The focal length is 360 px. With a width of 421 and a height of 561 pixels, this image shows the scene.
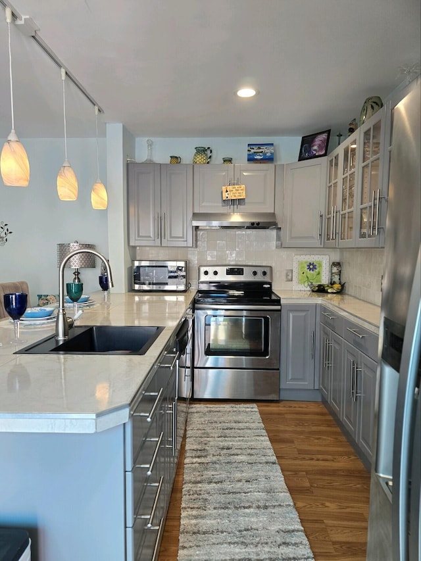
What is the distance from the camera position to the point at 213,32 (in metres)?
1.83

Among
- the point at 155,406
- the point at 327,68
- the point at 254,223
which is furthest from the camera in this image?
the point at 254,223

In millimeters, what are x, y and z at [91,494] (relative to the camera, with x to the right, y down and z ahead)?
(-312, 559, 933)

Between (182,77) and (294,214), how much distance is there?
5.17ft

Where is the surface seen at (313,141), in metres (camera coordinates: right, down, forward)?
(0.95, -1.28, 3.29)

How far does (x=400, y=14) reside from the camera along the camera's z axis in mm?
1688

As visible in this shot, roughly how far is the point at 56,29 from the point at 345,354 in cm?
254

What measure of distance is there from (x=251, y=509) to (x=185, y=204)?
98.7 inches

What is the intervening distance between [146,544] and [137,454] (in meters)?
0.37

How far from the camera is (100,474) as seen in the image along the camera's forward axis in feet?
3.06

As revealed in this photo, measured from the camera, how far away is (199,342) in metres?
3.09

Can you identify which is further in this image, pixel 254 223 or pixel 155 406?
pixel 254 223

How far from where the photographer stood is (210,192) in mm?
3387

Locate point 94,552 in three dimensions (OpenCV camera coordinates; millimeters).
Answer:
(-307, 718, 943)

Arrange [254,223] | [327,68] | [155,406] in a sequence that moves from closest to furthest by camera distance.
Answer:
1. [155,406]
2. [327,68]
3. [254,223]

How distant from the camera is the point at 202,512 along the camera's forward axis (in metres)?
1.76

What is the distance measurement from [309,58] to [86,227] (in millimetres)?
2572

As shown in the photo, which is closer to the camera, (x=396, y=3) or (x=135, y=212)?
(x=396, y=3)

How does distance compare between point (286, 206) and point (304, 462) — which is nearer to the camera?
point (304, 462)

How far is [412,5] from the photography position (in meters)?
1.62

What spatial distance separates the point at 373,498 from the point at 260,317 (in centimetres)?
215

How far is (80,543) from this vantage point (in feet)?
3.08

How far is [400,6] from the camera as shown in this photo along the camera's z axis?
164 centimetres
